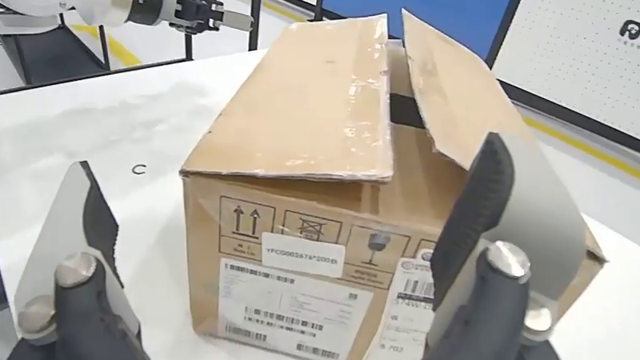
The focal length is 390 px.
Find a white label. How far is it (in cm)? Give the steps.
Pixel: (271, 308)
Edges: (219, 295), (357, 329)
Size in pixels = sqrt((357 - 219)**2 + (329 - 295)**2) = 142 px
Real size ~ 9.8 cm
Distance from the camera = focal length * real size / size in pixels = 390 * 9.8 / 142 = 26.9 cm
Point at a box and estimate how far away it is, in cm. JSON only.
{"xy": [282, 197], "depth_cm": 21.5}
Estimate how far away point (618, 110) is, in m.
2.005
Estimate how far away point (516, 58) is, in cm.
231.9
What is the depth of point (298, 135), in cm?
24.0
